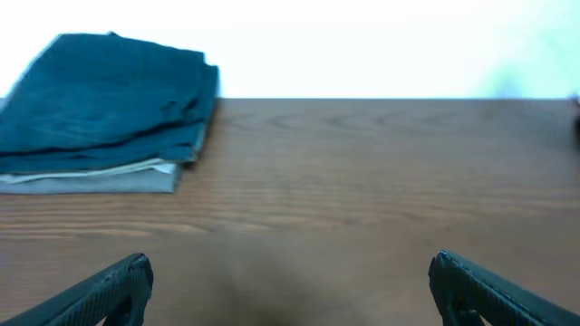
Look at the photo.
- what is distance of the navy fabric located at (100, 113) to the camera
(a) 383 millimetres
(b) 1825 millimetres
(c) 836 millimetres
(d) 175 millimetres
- (a)
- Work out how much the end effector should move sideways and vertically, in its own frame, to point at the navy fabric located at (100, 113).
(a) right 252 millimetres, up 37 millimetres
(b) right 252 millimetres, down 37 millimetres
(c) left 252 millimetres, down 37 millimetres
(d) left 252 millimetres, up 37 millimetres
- (c)
